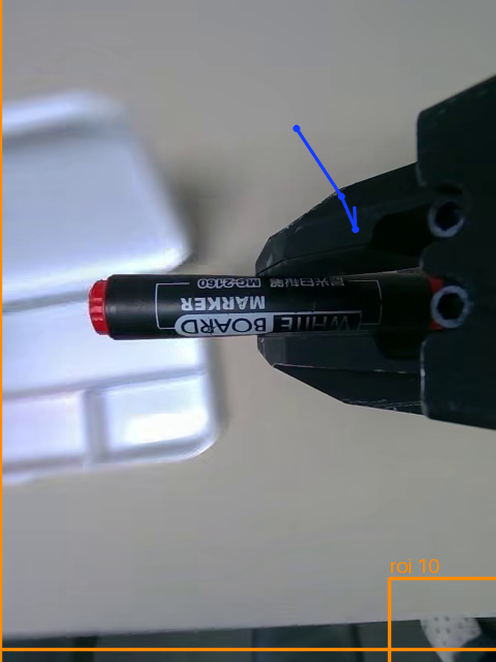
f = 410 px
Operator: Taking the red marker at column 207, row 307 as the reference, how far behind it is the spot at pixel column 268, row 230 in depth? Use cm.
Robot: 10.4 cm
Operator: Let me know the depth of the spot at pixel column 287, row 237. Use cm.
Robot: 9.7 cm
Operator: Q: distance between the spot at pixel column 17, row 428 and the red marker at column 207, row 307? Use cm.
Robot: 16.0 cm
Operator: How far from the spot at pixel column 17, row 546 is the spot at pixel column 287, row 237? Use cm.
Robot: 21.4 cm
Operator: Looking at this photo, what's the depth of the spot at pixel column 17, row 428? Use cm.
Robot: 21.1 cm
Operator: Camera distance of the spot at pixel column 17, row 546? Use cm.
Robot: 20.7 cm
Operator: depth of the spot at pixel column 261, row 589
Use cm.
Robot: 19.5 cm
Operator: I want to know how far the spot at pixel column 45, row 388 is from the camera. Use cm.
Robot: 21.1 cm
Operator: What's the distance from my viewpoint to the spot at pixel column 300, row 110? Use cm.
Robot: 21.7 cm
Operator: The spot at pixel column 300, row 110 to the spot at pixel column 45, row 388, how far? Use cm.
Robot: 20.0 cm
